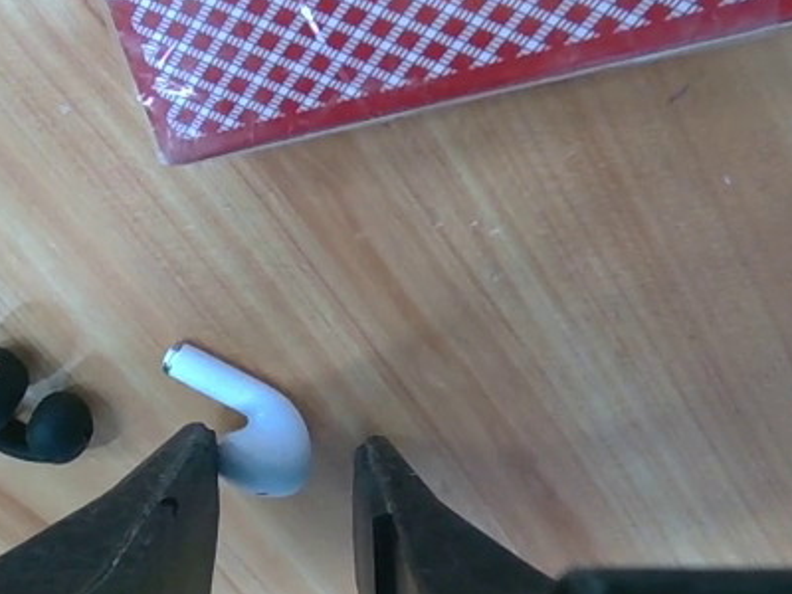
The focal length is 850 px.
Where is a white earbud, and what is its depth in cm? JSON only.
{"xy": [248, 426], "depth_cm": 15.1}
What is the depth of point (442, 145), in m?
0.12
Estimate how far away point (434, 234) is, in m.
0.13
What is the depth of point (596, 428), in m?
0.14
